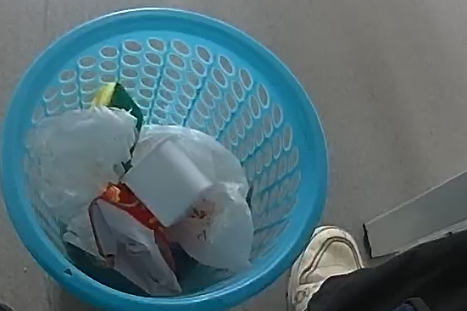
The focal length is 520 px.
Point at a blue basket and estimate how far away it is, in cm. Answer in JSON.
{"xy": [194, 70], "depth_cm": 52.4}
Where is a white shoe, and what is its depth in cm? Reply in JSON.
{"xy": [330, 254], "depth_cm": 62.8}
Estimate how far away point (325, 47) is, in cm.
80.0
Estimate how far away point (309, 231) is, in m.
0.418
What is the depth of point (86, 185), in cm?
45.5
